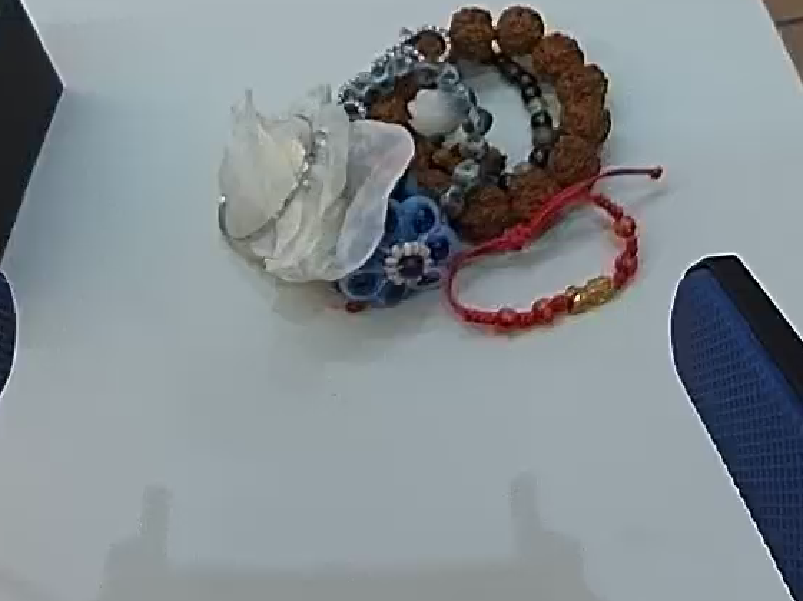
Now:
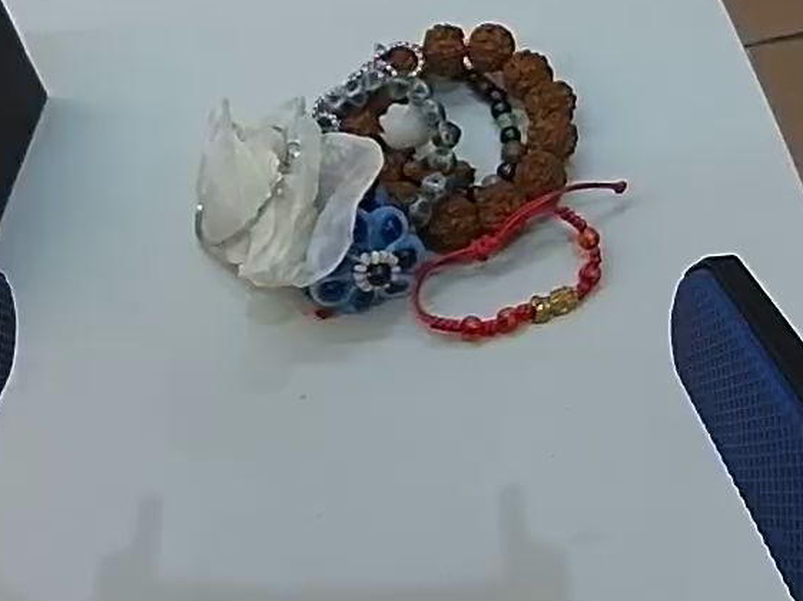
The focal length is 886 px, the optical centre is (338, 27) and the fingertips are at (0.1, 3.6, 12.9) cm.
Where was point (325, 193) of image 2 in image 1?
[354, 184]
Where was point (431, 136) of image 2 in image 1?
[462, 123]
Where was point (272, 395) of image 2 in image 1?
[297, 392]
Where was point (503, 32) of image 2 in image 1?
[532, 15]
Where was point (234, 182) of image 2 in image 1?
[258, 173]
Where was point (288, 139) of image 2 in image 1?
[314, 128]
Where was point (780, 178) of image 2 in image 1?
out of view
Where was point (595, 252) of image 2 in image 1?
[631, 241]
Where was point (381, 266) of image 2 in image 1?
[413, 258]
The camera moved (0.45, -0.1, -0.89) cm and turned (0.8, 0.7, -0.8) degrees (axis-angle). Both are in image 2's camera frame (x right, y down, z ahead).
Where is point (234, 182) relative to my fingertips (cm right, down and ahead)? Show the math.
Match in image 1: (258, 173)
Lens distortion: small
With the camera's turn undone = (258, 173) rotated by (-0.8, -0.7, 0.8) degrees = (245, 185)
Parallax in x = 245 - 234 = 11 px
Pixels from centre = 245 - 338 = -93 px
Depth = (focal length · move right - pixels from centre · move ahead) / parallax = (886 · 0.45 - (-93) · (-0.89)) / 11 = (398.7 - 82.77) / 11 = 315.93 / 11 = 28.7 cm
Right of the camera = (x - centre x) · depth / focal length = (234 - 338) · 28.7 / 886 = -3.4 cm
Down from the camera = (y - centre y) · depth / focal length = (182 - 27) · 28.7 / 886 = 5.0 cm
From the fingertips = (right, down, depth) - fingertips = (-3.4, 5.0, 28.7) - (0.1, 3.6, 12.9) = (-3.5, 1.4, 15.8) cm
If I closed now, would that point be between the fingertips? no
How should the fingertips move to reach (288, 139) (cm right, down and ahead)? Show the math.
Match in image 1: (314, 128)
Lens distortion: too large to triangulate
Estimated depth ≈ 30.7 cm
Right of the camera = (x - centre x) · depth / focal length = (288 - 338) · 30.7 / 886 = -1.7 cm
Down from the camera = (y - centre y) · depth / focal length = (139 - 27) · 30.7 / 886 = 3.9 cm
From the fingertips = (right, down, depth) - fingertips = (-1.7, 3.9, 30.7) - (0.1, 3.6, 12.9) = (-1.8, 0.3, 17.8) cm
If I closed now, would that point be between the fingertips? no
